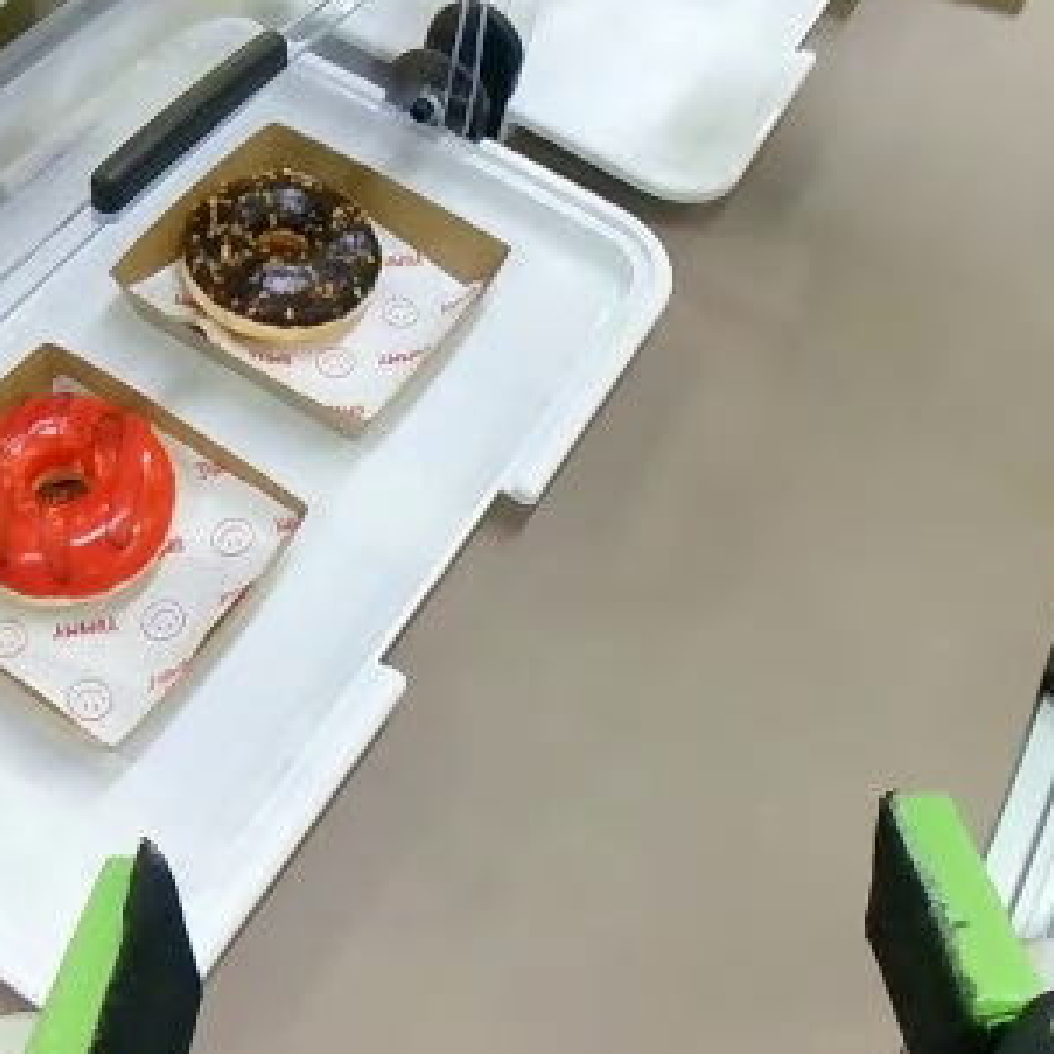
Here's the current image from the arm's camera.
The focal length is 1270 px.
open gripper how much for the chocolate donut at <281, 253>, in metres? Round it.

0.09 m

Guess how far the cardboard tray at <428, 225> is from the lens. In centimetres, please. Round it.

61 cm

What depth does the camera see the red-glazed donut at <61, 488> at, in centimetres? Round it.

50 cm

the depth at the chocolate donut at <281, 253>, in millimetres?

576 mm

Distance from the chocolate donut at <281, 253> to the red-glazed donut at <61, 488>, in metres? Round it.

0.16 m

